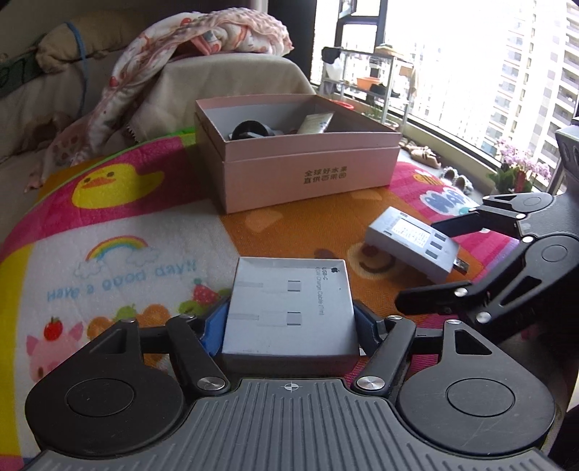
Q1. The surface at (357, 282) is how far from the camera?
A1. The surface at (357, 282) sits about 19.0 cm away.

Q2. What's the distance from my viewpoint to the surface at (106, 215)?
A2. It's about 22.4 cm away.

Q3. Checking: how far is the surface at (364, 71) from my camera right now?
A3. I'd say 224.2 cm.

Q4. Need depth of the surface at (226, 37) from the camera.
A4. Estimated at 39.4 cm.

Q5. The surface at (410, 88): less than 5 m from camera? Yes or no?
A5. Yes.

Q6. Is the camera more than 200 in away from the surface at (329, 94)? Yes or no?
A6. No.

